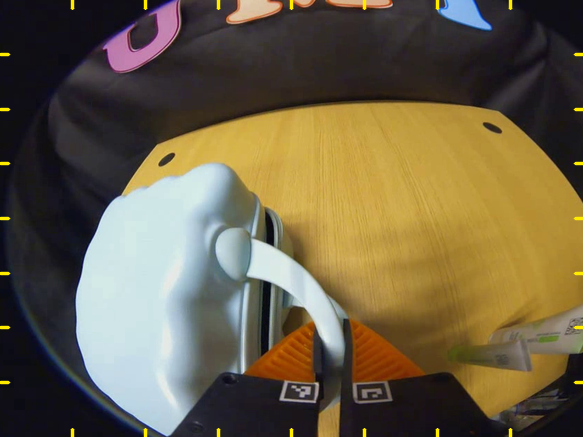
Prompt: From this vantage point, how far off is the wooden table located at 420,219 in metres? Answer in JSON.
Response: {"estimate_m": 0.238}

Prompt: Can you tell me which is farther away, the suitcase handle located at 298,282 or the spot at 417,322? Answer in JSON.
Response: {"estimate": "spot at 417,322"}

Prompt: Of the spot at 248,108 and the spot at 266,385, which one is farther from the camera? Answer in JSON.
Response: {"estimate": "spot at 248,108"}

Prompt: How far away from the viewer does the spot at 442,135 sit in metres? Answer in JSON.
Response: {"estimate_m": 0.342}

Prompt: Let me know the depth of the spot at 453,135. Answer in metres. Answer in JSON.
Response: {"estimate_m": 0.340}

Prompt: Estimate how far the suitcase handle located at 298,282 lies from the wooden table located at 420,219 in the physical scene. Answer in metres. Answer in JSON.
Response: {"estimate_m": 0.193}

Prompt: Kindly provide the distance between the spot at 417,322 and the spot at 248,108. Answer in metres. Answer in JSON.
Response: {"estimate_m": 0.635}

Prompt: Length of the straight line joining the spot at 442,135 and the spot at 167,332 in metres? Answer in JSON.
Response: {"estimate_m": 0.520}

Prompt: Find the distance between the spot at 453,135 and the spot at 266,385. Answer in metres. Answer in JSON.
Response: {"estimate_m": 0.517}

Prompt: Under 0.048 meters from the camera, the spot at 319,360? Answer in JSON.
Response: {"estimate": false}

